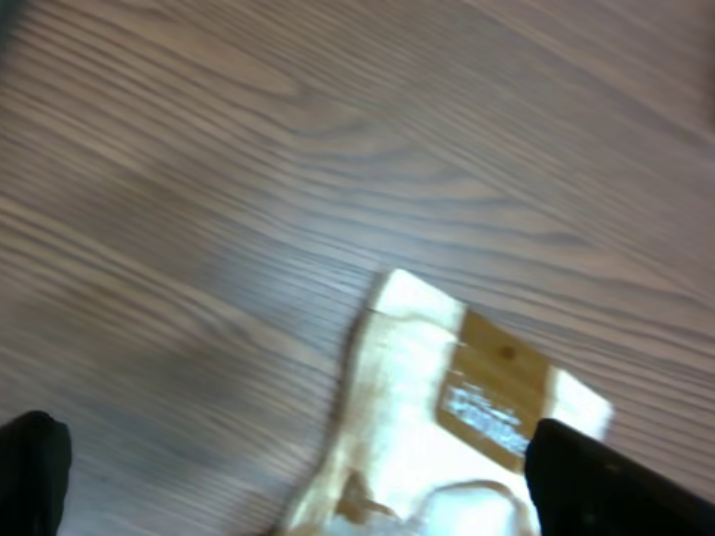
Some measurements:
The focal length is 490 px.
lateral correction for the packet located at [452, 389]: Right
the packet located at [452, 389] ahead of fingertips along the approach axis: 11 cm
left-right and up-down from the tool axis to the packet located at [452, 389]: Right 8 cm, down 8 cm
